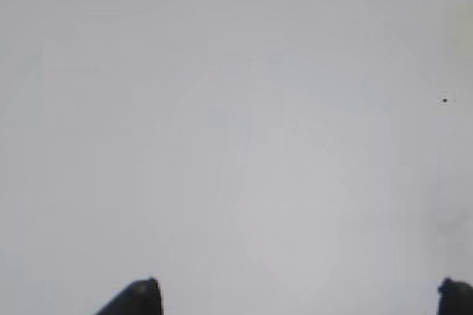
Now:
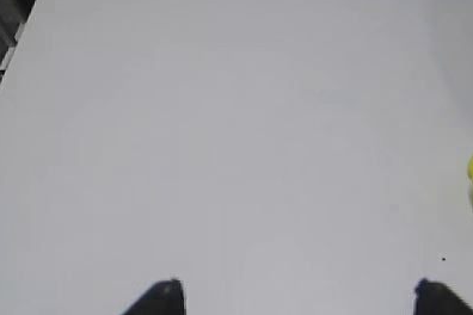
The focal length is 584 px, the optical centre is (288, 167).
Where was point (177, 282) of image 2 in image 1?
on the gripper
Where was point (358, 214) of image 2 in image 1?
[351, 48]
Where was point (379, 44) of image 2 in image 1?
out of view
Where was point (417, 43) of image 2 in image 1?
out of view
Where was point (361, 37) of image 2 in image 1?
out of view
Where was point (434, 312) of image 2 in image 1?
on the gripper
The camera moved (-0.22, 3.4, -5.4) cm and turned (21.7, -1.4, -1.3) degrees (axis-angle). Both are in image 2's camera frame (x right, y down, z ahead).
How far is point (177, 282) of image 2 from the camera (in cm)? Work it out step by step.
Same point in image 1: it moves with the camera, so can't triangulate
Depth by eye ≈ 11.5 cm
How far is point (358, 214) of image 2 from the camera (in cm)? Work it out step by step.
Same point in image 1: (351, 48)
Lens distortion: small
Corrected for the turn = (351, 48) rotated by (-21.7, 1.4, 1.3) degrees = (366, 274)
Parallax in y = 274 - 214 = 60 px
Pixels from centre = 274 - 167 = 107 px
Depth = (focal length · move down - pixels from centre · move ahead) / parallax = (584 · 3.4 - 107 · (-5.4)) / 60 = (1985.6 - (-577.8)) / 60 = 2563.4 / 60 = 42.7 cm
